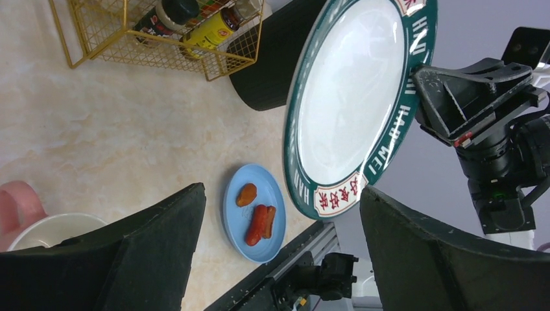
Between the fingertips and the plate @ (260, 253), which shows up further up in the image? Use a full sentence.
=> The fingertips are further up in the image.
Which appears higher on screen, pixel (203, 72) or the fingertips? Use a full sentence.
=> Pixel (203, 72) is higher in the 2D image.
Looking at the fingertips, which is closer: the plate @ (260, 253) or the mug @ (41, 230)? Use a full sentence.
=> Of the plate @ (260, 253) and the mug @ (41, 230), the one the claw is nearest to is the mug.
